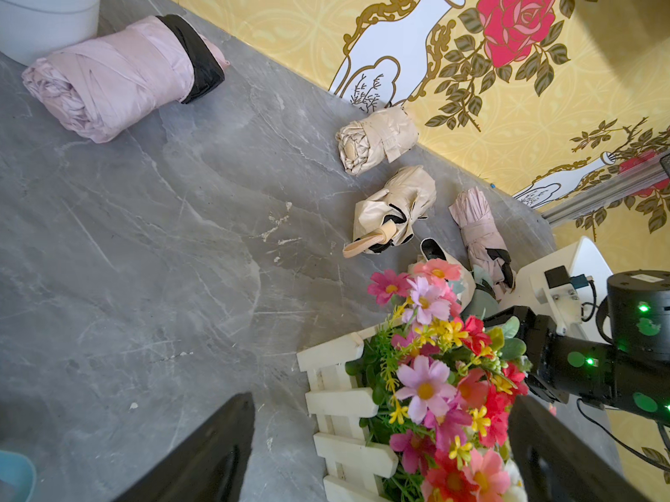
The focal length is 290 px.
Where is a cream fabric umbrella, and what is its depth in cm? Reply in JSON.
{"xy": [383, 136], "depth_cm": 41.9}
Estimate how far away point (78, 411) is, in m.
0.19
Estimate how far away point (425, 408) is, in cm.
15.1
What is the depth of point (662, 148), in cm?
66.0
